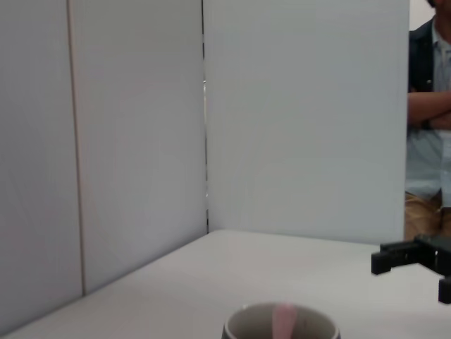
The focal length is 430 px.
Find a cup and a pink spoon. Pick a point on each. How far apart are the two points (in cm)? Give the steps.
Cup: at (251, 323), depth ≈ 34.4 cm
Pink spoon: at (284, 314), depth ≈ 34.1 cm
Offset across the image ≈ 2.7 cm
Depth offset = 34.4 - 34.1 = 0.3 cm
Straight-line distance = sqrt(offset across the image^2 + depth offset^2) = sqrt(2.7^2 + 0.3^2) = 2.7 cm
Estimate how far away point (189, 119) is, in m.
0.86
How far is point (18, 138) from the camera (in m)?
0.51
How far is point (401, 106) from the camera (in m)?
0.78
